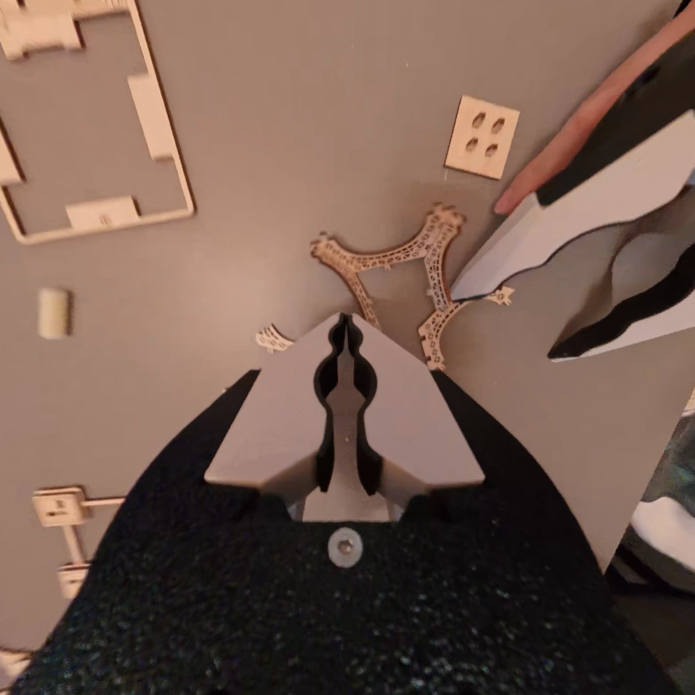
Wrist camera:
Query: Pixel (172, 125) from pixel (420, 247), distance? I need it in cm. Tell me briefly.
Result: Pixel (172, 125) and pixel (420, 247) are 13.9 cm apart.
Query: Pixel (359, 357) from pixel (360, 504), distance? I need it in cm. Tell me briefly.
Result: Pixel (359, 357) and pixel (360, 504) are 14.4 cm apart.
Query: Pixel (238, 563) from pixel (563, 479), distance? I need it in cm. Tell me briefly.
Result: Pixel (238, 563) and pixel (563, 479) are 24.4 cm apart.
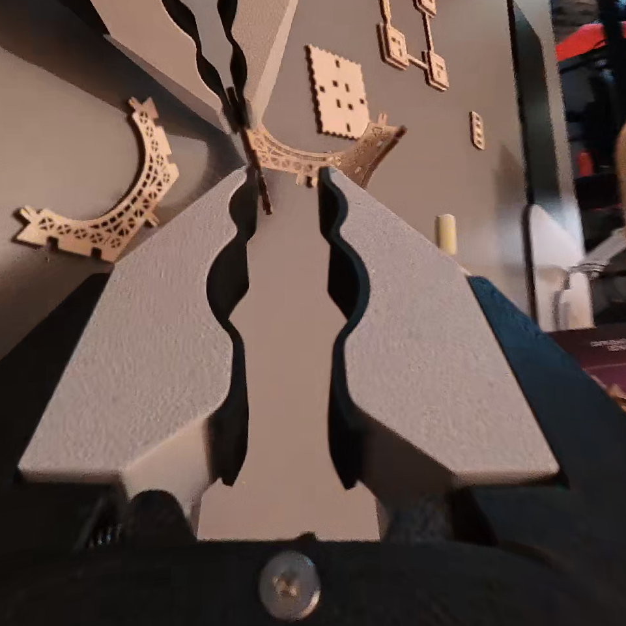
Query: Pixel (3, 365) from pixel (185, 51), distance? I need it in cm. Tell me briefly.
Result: Pixel (3, 365) and pixel (185, 51) are 11.2 cm apart.
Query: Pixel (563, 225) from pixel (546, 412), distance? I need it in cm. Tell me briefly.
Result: Pixel (563, 225) and pixel (546, 412) are 55.7 cm apart.
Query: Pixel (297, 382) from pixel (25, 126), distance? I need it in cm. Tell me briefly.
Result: Pixel (297, 382) and pixel (25, 126) are 13.9 cm apart.
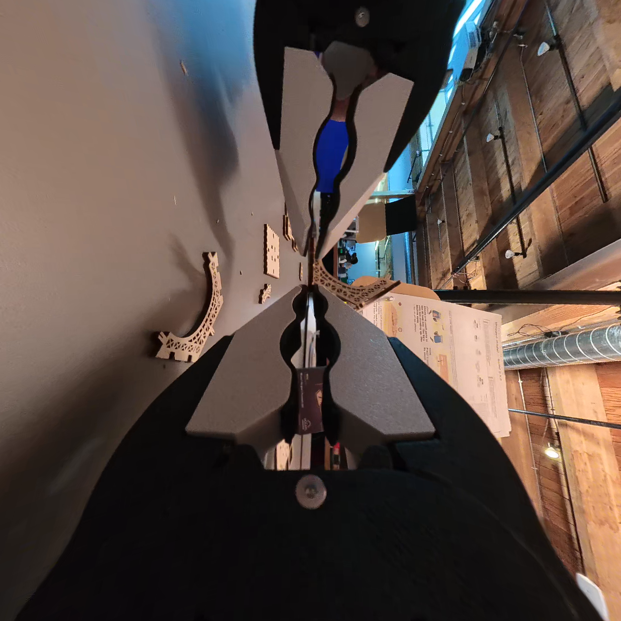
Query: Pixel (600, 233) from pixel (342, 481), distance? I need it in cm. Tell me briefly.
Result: Pixel (600, 233) and pixel (342, 481) are 411.6 cm apart.
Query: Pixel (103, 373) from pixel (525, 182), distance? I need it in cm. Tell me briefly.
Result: Pixel (103, 373) and pixel (525, 182) are 479.0 cm apart.
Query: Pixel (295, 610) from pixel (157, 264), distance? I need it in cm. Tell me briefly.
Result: Pixel (295, 610) and pixel (157, 264) are 10.8 cm apart.
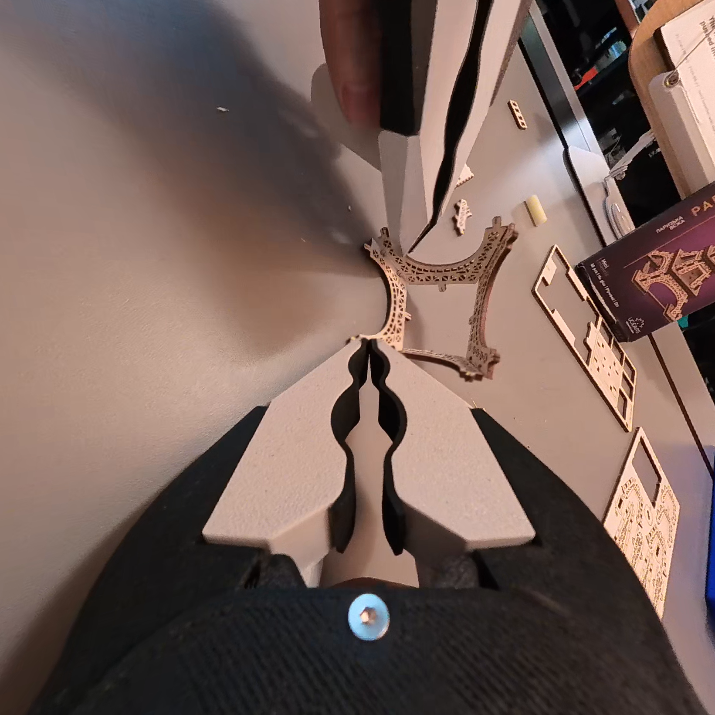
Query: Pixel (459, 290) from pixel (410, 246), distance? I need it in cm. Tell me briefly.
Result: Pixel (459, 290) and pixel (410, 246) are 6.7 cm apart.
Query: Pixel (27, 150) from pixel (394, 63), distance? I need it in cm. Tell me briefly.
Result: Pixel (27, 150) and pixel (394, 63) are 11.3 cm apart.
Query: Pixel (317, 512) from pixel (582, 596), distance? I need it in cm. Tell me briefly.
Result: Pixel (317, 512) and pixel (582, 596) are 4.6 cm apart.
